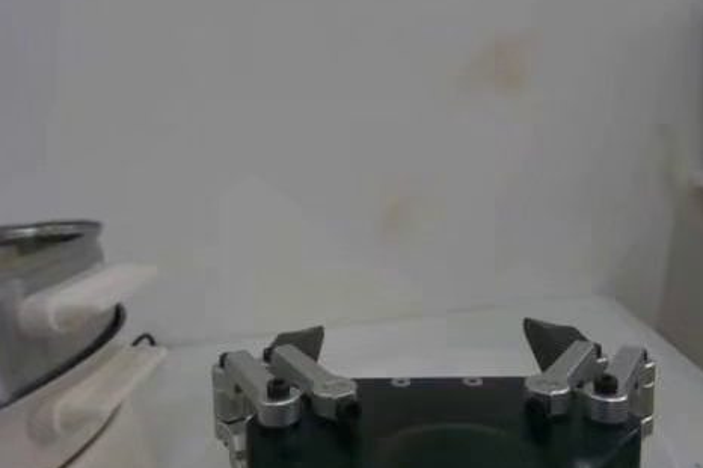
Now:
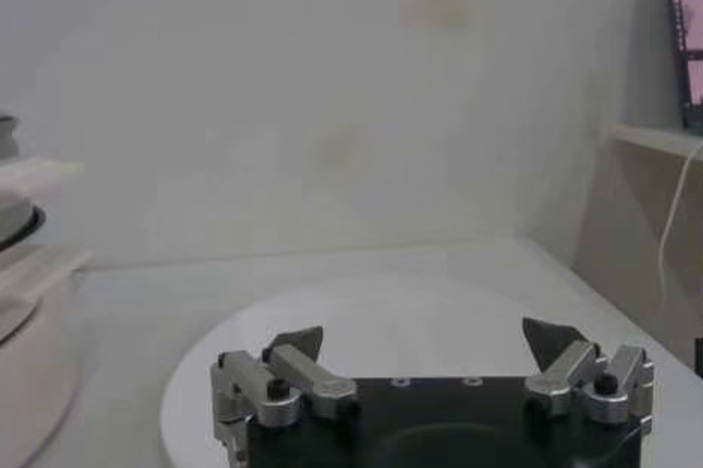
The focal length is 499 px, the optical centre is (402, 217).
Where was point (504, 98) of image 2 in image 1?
[569, 154]
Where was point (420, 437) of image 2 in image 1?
on the gripper
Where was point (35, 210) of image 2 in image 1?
[117, 309]
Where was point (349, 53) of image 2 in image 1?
[407, 123]
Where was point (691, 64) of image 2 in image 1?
out of view
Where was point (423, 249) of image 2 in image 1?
[494, 315]
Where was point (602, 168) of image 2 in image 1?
[684, 217]
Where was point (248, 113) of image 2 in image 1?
[312, 189]
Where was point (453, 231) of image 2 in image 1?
[525, 294]
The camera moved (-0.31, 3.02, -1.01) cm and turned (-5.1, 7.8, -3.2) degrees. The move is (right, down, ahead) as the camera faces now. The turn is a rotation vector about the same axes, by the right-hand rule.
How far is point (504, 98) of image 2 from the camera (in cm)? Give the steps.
Same point in image 1: (569, 154)
Lens distortion: small
Corrected for the turn = (569, 154) rotated by (5.1, -7.8, 3.2) degrees = (502, 119)
Parallax in y = 119 - 98 = 21 px
Pixels from centre = 119 - 217 = -98 px
Depth = (focal length × move down - pixels from centre × move ahead) / parallax = (499 × 3.02 - (-98) × (-1.01)) / 21 = (1506.98 - 98.98) / 21 = 1408 / 21 = 67.0 cm
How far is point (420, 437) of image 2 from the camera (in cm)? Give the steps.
Same point in image 1: it moves with the camera, so can't triangulate
Depth ≈ 13.3 cm
